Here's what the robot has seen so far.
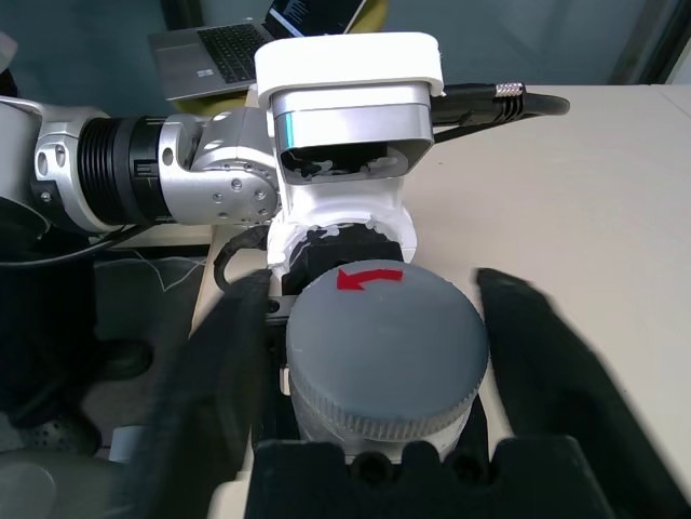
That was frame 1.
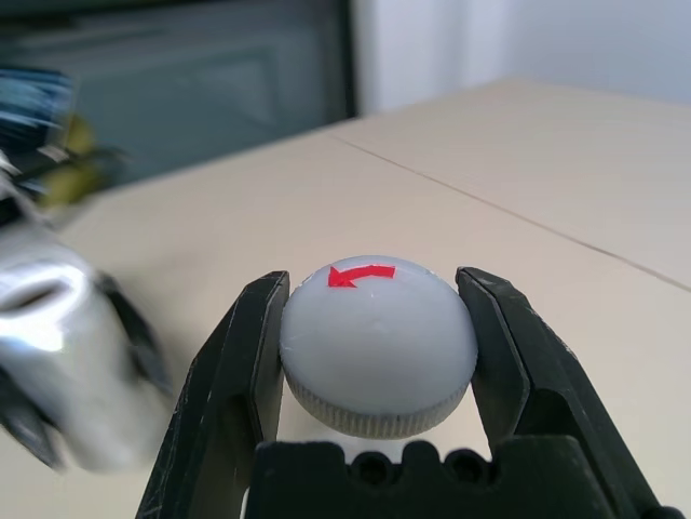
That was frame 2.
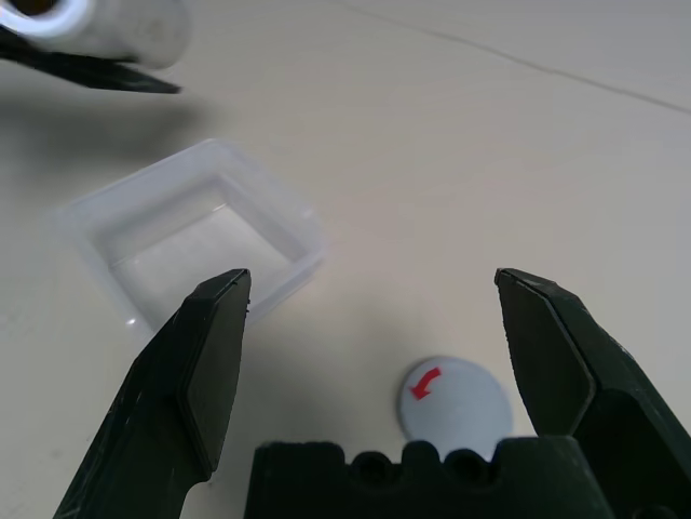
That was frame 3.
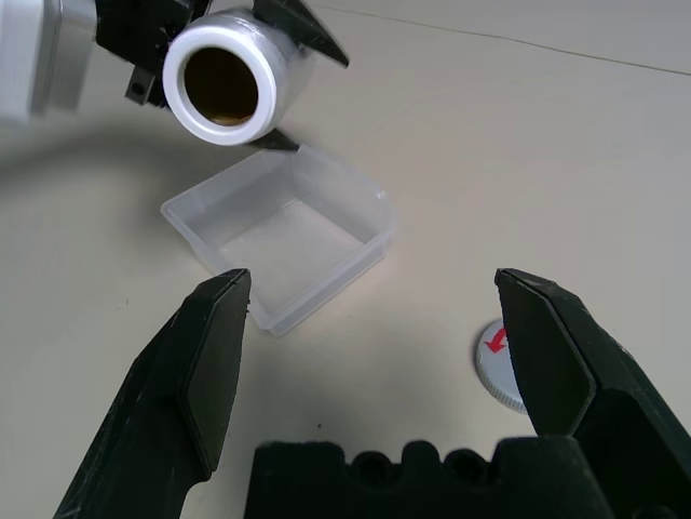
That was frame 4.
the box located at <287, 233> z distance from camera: 28.6 centimetres.
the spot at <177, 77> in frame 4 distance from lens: 17.8 centimetres.
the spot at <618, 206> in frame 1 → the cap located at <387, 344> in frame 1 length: 41.5 centimetres.
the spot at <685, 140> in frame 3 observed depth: 32.3 centimetres.
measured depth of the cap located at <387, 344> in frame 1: 11.0 centimetres.
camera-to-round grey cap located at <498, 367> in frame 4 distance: 19.3 centimetres.
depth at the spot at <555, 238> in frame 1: 38.4 centimetres.
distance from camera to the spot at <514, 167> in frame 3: 30.6 centimetres.
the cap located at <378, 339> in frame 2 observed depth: 10.2 centimetres.
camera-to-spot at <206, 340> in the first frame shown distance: 9.0 centimetres.
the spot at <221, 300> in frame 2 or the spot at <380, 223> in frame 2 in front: The spot at <221, 300> in frame 2.
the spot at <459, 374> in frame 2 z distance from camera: 10.1 centimetres.
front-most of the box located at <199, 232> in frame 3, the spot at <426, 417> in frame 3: The spot at <426, 417> in frame 3.
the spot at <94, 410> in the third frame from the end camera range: 21.9 centimetres.
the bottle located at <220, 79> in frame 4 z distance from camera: 19.5 centimetres.
